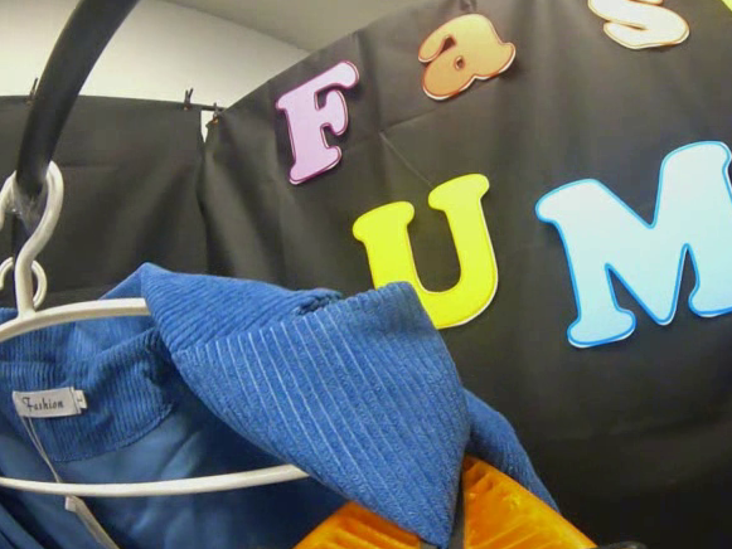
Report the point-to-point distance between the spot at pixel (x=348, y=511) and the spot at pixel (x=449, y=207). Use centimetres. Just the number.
74.5
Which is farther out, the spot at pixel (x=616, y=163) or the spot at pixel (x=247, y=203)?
spot at pixel (x=247, y=203)
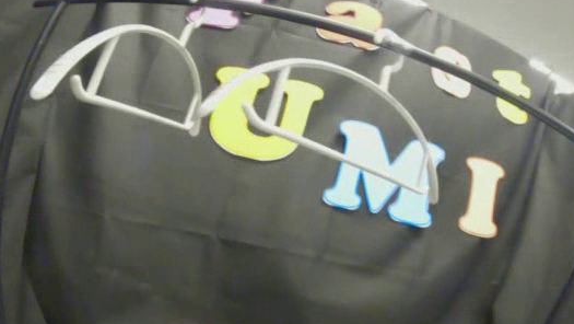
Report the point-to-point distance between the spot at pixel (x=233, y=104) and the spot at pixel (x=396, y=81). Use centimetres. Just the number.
49.9
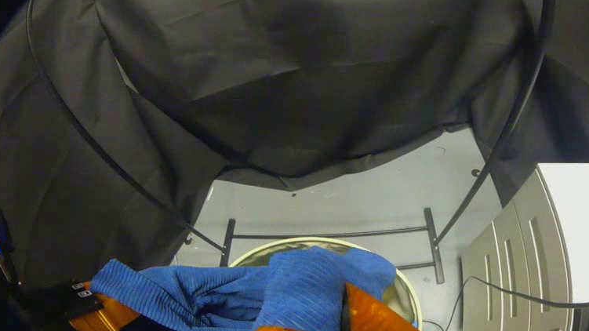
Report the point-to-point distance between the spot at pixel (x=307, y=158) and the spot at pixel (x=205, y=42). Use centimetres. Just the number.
70.7
